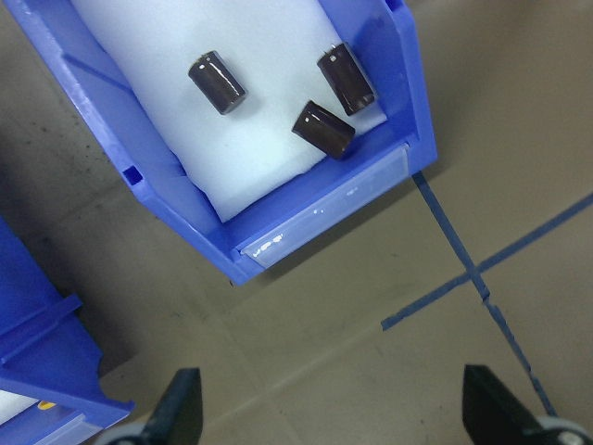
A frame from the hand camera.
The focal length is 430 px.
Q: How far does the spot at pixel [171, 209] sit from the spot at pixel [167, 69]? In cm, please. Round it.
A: 15
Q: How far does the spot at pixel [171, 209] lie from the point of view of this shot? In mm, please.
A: 277
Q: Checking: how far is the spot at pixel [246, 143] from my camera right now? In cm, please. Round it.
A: 37
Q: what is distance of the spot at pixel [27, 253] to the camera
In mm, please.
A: 393
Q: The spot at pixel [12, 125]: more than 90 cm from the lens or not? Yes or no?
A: No
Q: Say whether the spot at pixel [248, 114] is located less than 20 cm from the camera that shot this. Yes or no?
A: No
